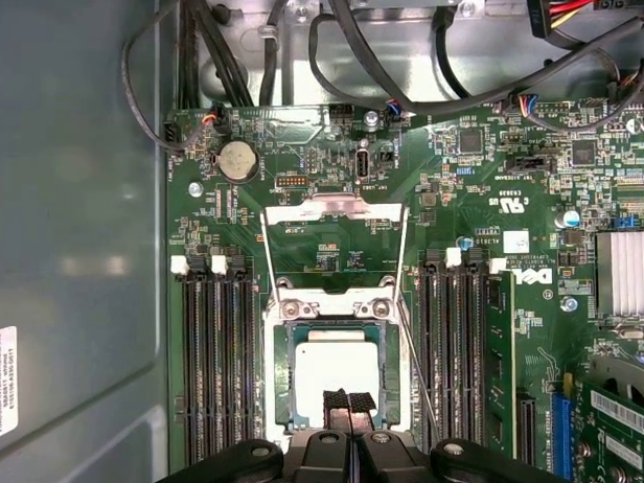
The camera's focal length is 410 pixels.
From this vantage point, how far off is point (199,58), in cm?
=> Point (199,58) sits about 24.0 cm away.
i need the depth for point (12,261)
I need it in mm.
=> It's 119 mm away.
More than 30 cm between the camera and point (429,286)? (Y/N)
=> N
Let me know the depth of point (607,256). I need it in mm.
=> I'd say 205 mm.
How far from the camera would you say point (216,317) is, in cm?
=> Roughly 21.8 cm.
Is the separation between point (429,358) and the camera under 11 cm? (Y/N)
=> N
